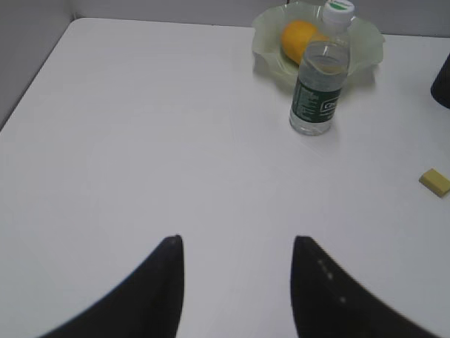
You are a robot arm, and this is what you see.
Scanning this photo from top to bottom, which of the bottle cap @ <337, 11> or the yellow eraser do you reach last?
The yellow eraser
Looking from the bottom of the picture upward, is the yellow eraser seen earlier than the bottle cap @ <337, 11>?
Yes
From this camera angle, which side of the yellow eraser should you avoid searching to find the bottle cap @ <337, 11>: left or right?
Right
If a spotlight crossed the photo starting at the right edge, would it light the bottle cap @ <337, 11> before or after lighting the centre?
Before
